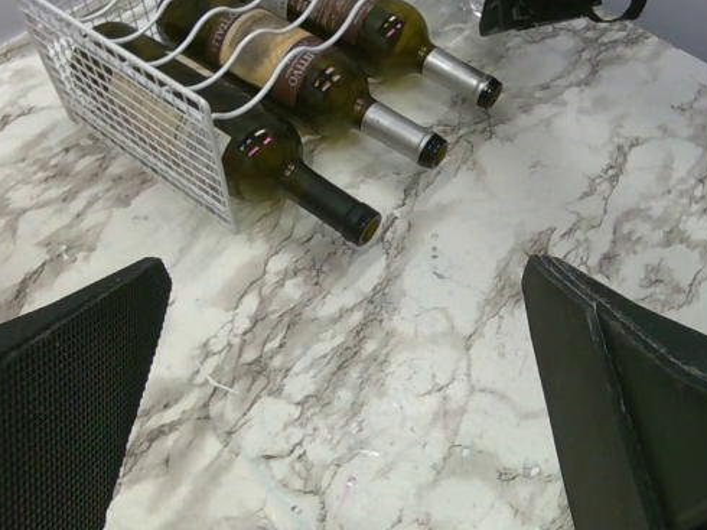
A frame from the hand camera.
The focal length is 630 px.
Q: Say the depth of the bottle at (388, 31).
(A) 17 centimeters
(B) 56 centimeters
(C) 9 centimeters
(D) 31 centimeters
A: (B)
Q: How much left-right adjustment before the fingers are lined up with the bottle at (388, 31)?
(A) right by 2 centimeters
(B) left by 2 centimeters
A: (A)
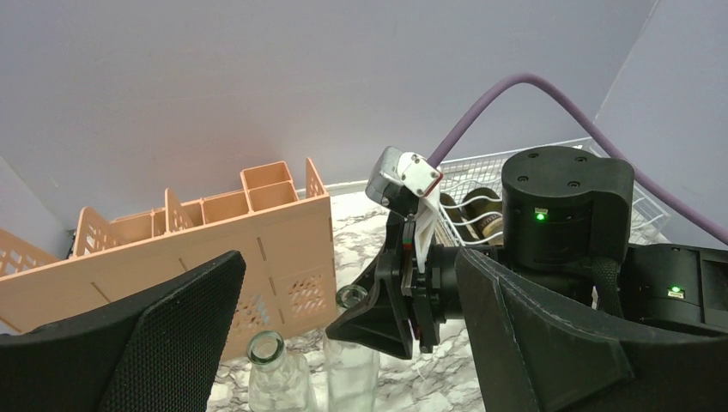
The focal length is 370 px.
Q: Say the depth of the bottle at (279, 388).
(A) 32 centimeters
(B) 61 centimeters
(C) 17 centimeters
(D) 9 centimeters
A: (A)
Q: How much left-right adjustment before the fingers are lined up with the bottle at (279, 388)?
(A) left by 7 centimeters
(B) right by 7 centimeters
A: (A)
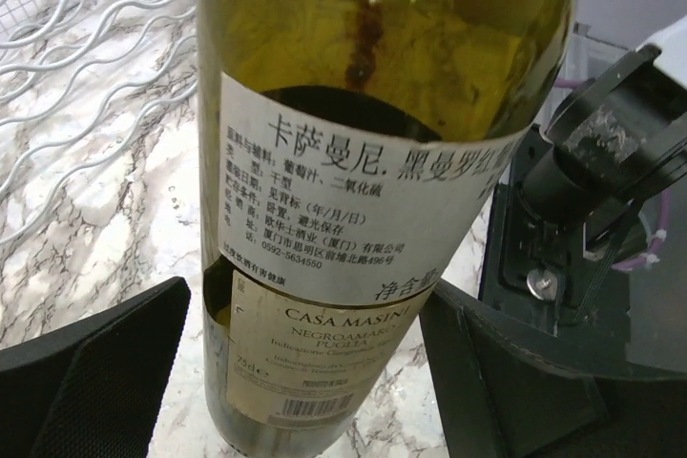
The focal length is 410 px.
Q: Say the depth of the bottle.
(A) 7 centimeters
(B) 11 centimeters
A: (A)
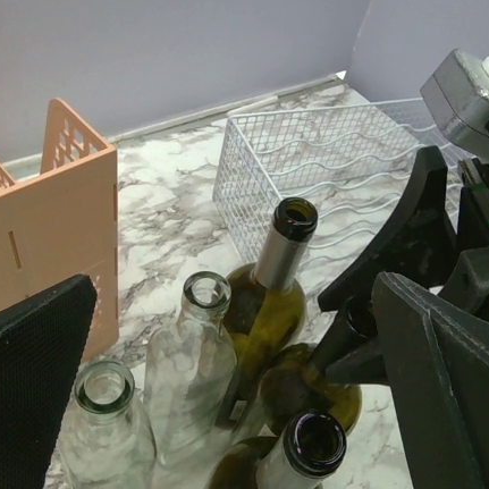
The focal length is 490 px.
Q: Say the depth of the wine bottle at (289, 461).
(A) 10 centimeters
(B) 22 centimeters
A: (B)
